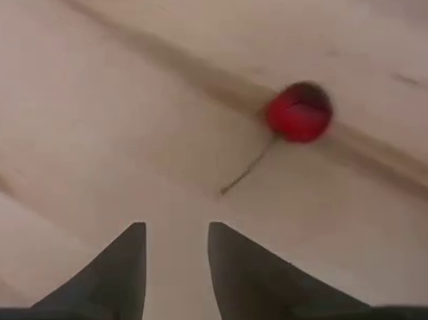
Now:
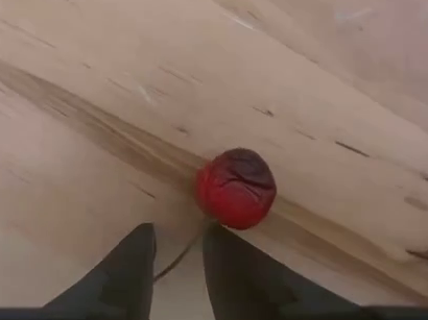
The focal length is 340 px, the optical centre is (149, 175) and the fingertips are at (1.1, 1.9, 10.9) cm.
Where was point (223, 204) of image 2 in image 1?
[287, 123]
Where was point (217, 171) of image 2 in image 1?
[283, 99]
